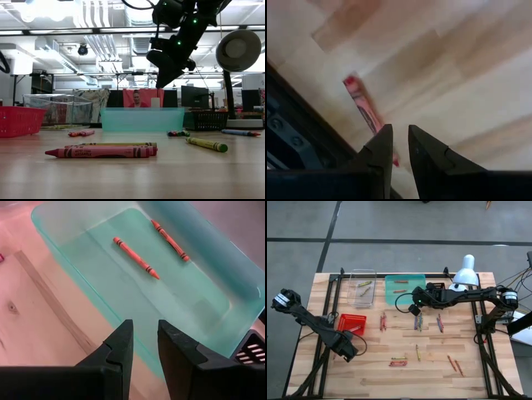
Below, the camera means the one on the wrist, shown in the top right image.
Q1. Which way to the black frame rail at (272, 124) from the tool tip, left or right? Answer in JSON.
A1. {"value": "left"}

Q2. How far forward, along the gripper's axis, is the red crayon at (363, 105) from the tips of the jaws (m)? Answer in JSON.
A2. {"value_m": 0.034}

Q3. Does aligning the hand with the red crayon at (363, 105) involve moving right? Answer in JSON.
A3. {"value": false}

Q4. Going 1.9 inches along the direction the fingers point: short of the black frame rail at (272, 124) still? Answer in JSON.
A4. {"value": false}

